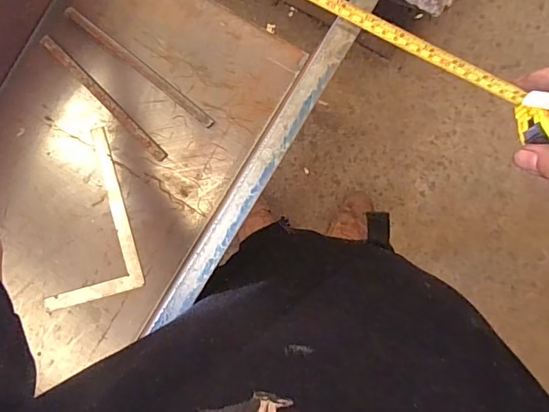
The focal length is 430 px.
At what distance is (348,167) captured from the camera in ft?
4.720

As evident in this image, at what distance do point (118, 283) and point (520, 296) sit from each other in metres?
1.332

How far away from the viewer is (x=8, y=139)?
1.832 feet

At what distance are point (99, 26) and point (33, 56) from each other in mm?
105

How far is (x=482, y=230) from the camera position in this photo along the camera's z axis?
4.898 feet

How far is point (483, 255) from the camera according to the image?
4.923 feet

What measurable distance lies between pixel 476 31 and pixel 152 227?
4.241 ft

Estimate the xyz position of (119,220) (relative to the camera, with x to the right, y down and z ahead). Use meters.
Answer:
(-0.216, 0.021, 0.580)

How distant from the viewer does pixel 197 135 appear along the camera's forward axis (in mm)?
581

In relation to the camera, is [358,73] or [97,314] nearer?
[97,314]

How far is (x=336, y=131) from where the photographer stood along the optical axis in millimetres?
1424

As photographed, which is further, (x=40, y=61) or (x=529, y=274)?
(x=529, y=274)

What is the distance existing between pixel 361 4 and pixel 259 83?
0.241m

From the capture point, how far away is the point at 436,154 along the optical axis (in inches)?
56.68

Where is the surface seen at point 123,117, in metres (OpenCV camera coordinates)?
(-0.212, -0.123, 0.566)

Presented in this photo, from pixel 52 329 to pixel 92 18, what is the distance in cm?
44.2

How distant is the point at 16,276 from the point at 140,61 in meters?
0.352

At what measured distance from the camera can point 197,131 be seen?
0.581 m

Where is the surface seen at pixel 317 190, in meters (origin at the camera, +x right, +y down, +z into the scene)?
(0.130, -0.057, 1.436)

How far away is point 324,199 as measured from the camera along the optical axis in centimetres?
143.7
